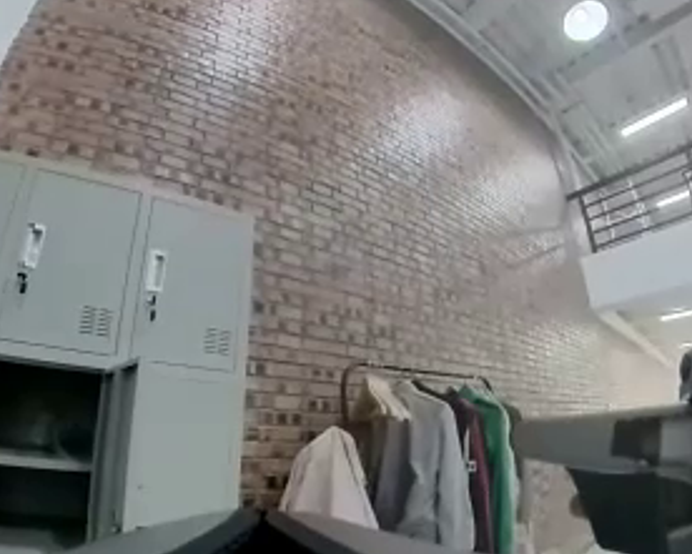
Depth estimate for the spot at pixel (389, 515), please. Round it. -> Seen from the camera, the spot at pixel (389, 515) lies at a depth of 1.2 m.
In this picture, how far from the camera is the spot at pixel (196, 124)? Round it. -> From where the picture was taken, the spot at pixel (196, 124) is about 1.4 m away.
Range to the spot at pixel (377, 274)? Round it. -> The camera sees the spot at pixel (377, 274) at a depth of 1.7 m.
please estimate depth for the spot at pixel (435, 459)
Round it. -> The picture puts the spot at pixel (435, 459) at a depth of 1.3 m.
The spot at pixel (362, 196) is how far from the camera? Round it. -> The camera is separated from the spot at pixel (362, 196) by 1.8 m.
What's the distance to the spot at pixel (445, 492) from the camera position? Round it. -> The spot at pixel (445, 492) appears at a camera distance of 1.2 m.
